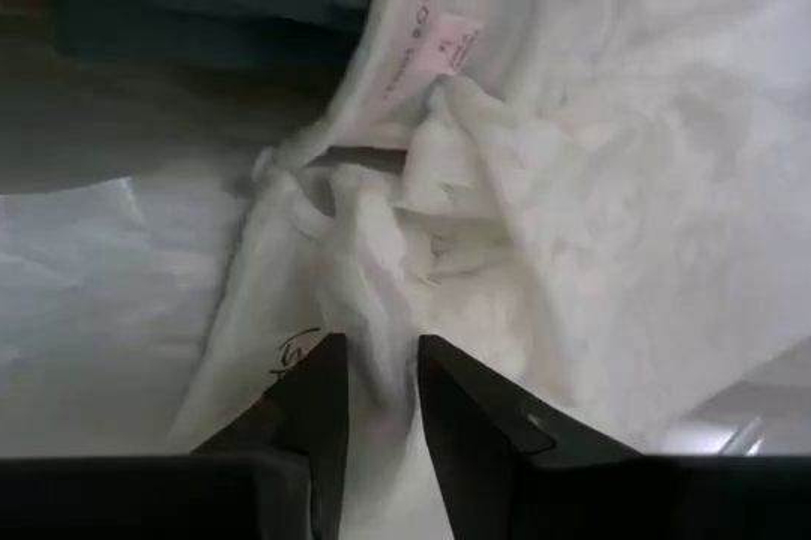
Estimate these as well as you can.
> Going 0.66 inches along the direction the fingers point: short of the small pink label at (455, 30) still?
Yes.
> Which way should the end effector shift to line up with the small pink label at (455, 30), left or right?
Pretty sure it's right.
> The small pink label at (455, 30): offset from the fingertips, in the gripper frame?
Shift 0.8 inches to the right, 2.8 inches up and 1.5 inches forward.
